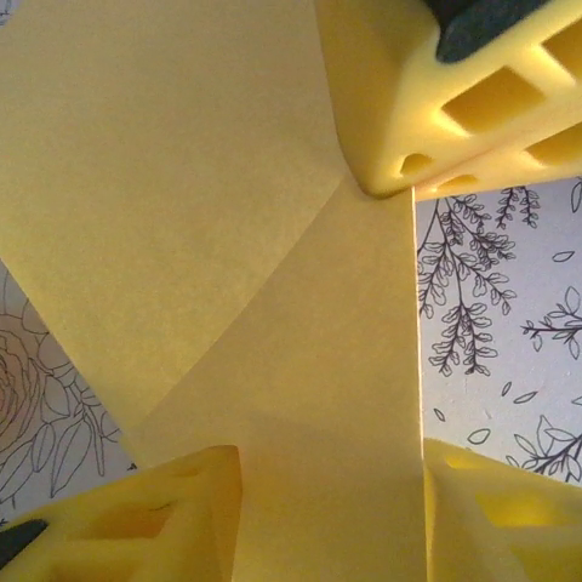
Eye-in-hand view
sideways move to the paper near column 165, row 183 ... left by 0.036 meters
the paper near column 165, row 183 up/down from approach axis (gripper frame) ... up by 0.047 meters
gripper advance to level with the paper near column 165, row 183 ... 0.039 meters
